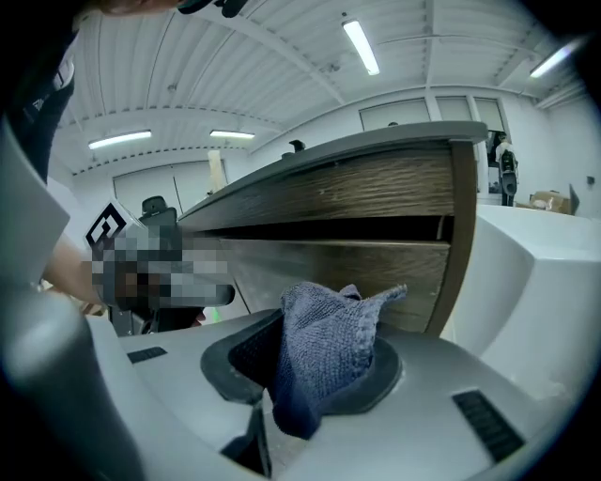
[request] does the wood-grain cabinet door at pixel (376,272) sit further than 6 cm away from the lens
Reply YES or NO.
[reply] YES
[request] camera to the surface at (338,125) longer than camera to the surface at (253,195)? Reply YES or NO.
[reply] YES
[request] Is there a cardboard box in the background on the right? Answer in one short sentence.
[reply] Yes, there is a cardboard box in the background on the right.
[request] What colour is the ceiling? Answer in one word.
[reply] White
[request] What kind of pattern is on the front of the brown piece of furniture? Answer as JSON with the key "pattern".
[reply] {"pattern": "wood grain"}
